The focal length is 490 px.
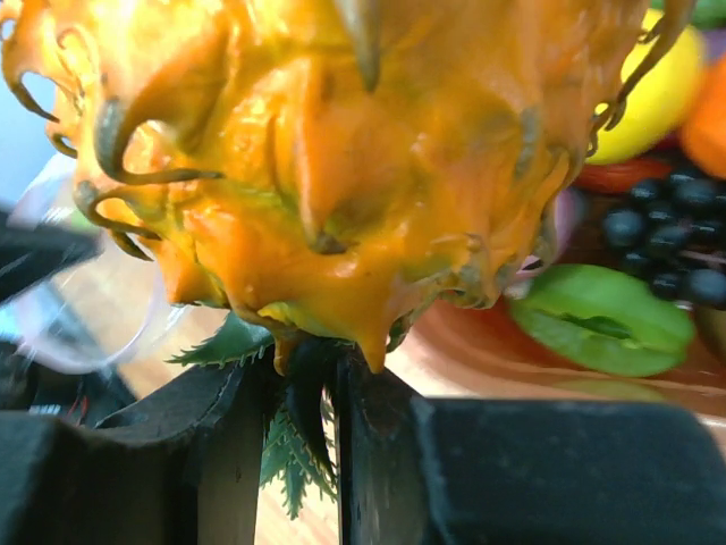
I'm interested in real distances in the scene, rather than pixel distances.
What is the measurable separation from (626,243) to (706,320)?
5.6cm

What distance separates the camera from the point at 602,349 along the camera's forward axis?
0.280 metres

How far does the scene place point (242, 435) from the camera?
0.102 m

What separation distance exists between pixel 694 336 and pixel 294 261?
0.272 meters

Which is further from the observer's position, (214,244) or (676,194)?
(676,194)

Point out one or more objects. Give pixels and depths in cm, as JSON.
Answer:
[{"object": "pineapple", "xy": [332, 170], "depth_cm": 6.9}, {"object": "lemon", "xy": [656, 92], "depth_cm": 23.9}]

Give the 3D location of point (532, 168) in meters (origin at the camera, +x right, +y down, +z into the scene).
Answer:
(0.028, -0.017, 0.084)

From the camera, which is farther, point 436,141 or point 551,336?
point 551,336

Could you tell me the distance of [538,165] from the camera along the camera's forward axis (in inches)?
3.33

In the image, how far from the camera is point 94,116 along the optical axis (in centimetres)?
7.2

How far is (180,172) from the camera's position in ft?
0.244

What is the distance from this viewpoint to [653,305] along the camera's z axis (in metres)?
0.268

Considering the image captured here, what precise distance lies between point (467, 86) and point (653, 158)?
0.262 metres

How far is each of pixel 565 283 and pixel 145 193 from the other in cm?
25.7

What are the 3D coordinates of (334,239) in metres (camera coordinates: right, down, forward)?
(-0.005, -0.005, 0.075)

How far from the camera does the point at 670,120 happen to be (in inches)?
9.74

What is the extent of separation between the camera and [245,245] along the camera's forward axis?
7.6 centimetres

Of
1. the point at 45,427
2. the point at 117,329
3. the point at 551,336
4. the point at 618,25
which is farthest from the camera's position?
the point at 117,329
